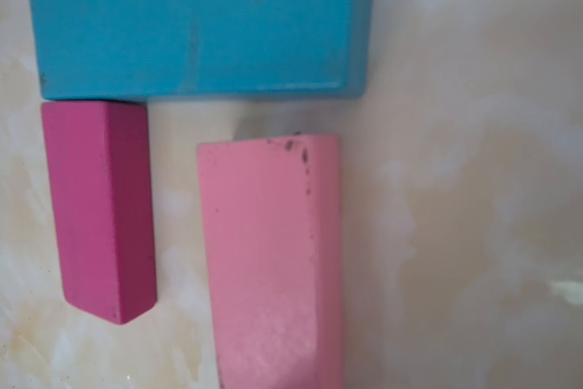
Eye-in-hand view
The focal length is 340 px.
**Question:** Looking at this picture, how long is the pink block at 97,133?
**Answer:** Best guess, 0.058 meters.

**Question:** So how far away from us is the teal block at 190,14 in this picture?
**Answer:** Around 0.069 meters.

**Question:** How wide is the pink block at 97,133 where the fingers would close on it?
**Answer:** I'd put it at 0.030 meters.

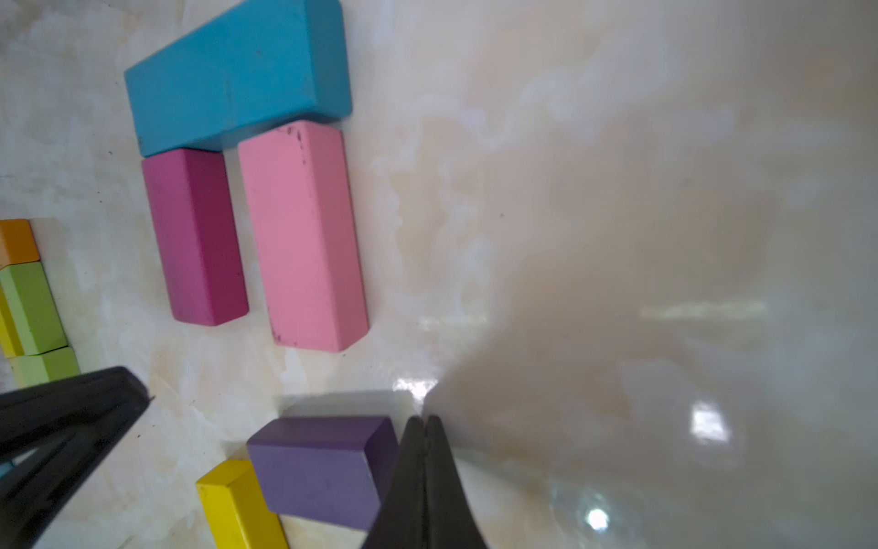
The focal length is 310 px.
**Question:** So how far away from us is the pink block at 294,168 in this picture?
**Answer:** Around 0.082 meters.

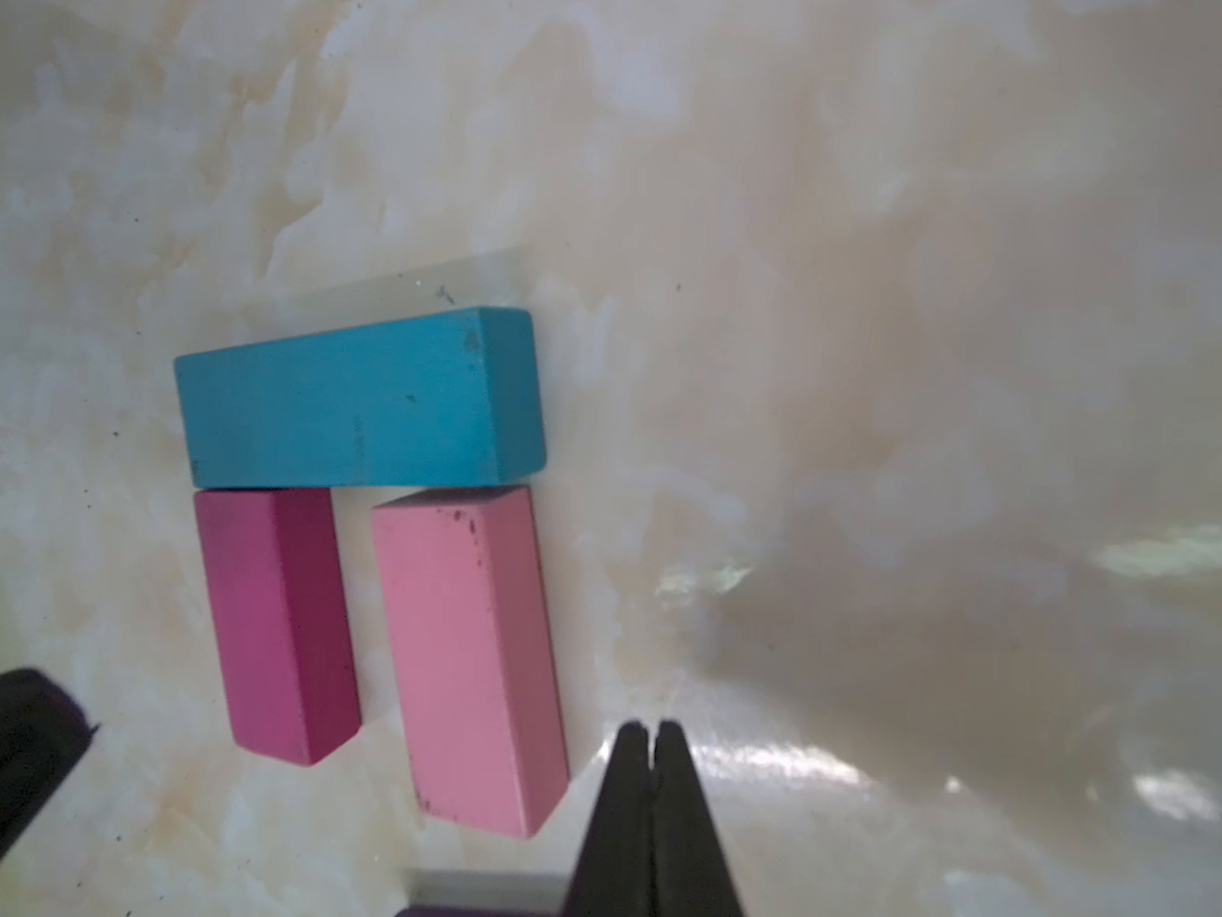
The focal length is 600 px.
**Question:** So how far away from us is the pink block at 456,540 in this picture?
**Answer:** Around 0.107 meters.

